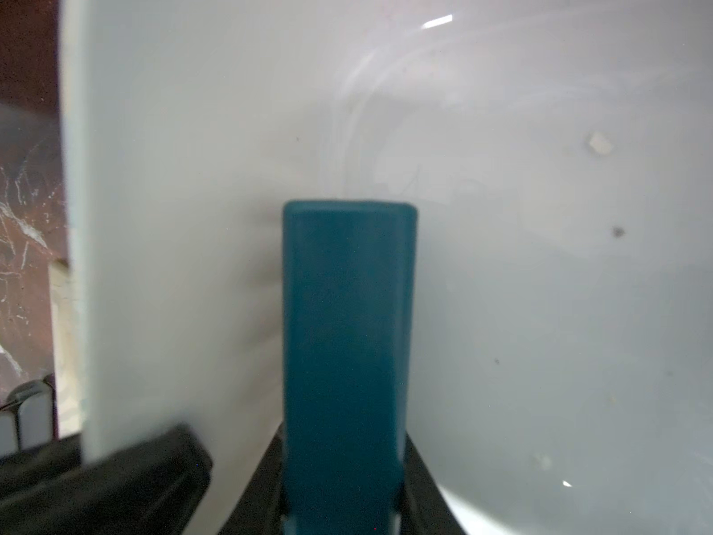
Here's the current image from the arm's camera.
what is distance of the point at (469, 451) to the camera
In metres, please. Roughly 0.091 metres.
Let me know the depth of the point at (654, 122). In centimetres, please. 6.9 centimetres, roughly.
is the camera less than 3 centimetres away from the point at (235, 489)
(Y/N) N
